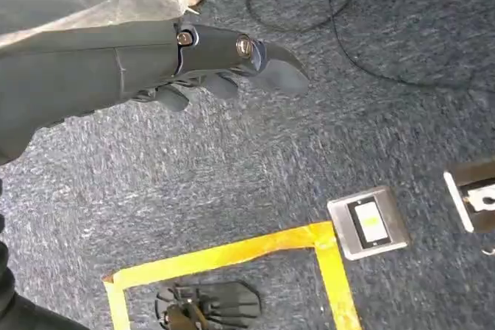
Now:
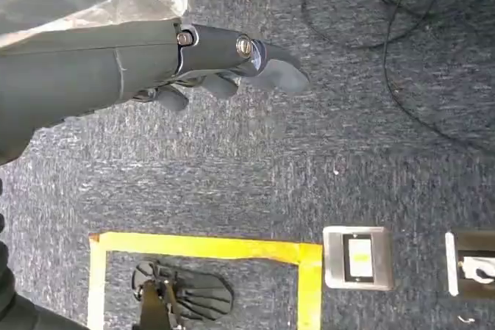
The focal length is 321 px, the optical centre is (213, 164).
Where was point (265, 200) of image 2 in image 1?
[264, 193]
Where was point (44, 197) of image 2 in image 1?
[49, 254]
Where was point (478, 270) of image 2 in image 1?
[485, 199]
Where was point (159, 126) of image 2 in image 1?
[144, 153]
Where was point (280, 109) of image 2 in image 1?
[253, 103]
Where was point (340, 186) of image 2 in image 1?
[330, 159]
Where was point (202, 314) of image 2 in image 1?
[234, 324]
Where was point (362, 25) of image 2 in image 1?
[306, 8]
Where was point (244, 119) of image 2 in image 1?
[223, 123]
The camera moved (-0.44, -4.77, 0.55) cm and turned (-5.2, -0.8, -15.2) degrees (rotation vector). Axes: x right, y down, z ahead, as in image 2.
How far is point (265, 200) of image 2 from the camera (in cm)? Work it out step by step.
Match in image 1: (264, 193)
Lens distortion: small
Corrected for the turn = (264, 193) rotated by (5.2, 0.8, 15.2) degrees = (263, 177)
Shift in y = 177 − 200 = -23 px
Pixels from centre = 177 − 164 = 13 px
Depth = (focal length × move down − pixels from centre × move ahead) ÷ shift = (321 × (-4.77) − 13 × 0.55) ÷ (-23) = (-1531.17 − 7.15) ÷ (-23) = -1538.32 ÷ (-23) = 66.9 cm
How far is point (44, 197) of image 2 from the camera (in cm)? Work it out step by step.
Match in image 1: (49, 254)
Lens distortion: small
Corrected for the turn = (49, 254) rotated by (5.2, 0.8, 15.2) degrees = (43, 179)
Shift in y = 179 − 197 = -18 px
Pixels from centre = 179 − 164 = 15 px
Depth = (focal length × move down − pixels from centre × move ahead) ÷ shift = (321 × (-4.77) − 15 × 0.55) ÷ (-18) = (-1531.17 − 8.25) ÷ (-18) = -1539.42 ÷ (-18) = 85.5 cm
